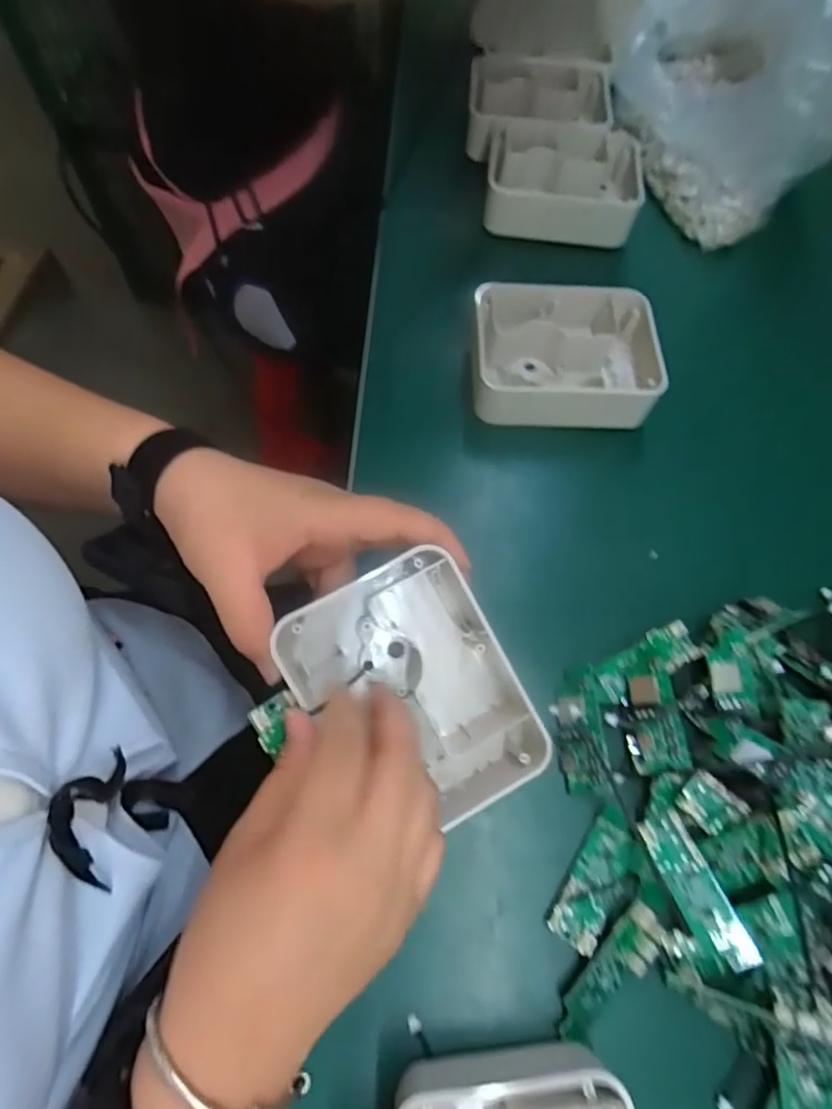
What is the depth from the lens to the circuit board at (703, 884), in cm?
29.1
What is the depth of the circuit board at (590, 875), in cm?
30.1
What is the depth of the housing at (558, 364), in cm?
42.6
